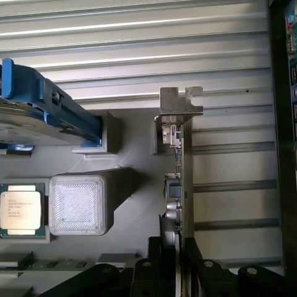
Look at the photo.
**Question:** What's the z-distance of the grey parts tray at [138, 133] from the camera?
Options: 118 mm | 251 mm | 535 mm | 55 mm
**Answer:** 251 mm

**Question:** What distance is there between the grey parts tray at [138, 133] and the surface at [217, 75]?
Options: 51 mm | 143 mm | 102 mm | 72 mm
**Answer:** 102 mm

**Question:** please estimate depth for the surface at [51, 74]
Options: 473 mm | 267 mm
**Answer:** 267 mm

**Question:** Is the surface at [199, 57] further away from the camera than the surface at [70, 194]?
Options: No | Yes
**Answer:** Yes

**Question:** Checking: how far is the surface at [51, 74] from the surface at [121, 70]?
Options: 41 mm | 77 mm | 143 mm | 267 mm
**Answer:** 77 mm

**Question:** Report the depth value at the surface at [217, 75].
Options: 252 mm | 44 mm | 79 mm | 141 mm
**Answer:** 252 mm

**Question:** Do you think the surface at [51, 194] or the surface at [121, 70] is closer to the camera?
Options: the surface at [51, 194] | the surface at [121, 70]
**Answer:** the surface at [51, 194]

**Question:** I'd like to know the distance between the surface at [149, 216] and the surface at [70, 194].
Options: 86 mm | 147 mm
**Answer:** 147 mm

